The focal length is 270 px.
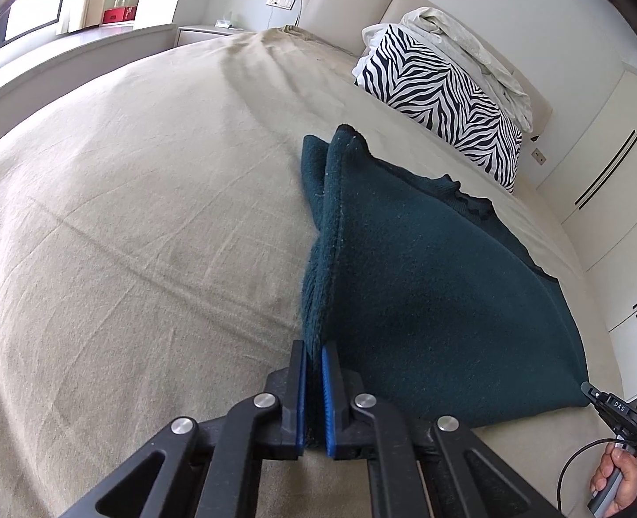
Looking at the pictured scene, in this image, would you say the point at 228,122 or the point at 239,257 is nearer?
the point at 239,257

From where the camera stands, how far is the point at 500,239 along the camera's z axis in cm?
33.6

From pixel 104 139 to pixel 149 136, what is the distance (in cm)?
4.1

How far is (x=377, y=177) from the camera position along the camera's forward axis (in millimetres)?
231

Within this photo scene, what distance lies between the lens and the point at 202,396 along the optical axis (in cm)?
9.3

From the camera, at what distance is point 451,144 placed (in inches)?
25.93

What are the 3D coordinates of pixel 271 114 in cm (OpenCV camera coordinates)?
(-5.1, -16.1, 26.7)

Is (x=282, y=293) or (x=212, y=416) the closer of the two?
(x=212, y=416)

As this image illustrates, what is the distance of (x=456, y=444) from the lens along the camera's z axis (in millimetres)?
52

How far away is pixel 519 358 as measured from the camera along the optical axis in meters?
0.193

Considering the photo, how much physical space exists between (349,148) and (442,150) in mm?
420

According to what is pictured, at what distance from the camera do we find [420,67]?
0.568 m

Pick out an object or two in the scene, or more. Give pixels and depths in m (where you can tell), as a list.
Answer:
- zebra-print pillow [438,96]: 0.595 m
- beige bed [126,219]: 0.122 m
- dark teal knit garment [434,281]: 0.180 m
- window ledge [68,47]

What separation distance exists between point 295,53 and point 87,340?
31.85 inches

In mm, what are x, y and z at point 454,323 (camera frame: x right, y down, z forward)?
(97, 45, 171)

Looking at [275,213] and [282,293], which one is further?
[275,213]

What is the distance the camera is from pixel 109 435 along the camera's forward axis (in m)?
0.064

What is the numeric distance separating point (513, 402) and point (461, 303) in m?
0.103
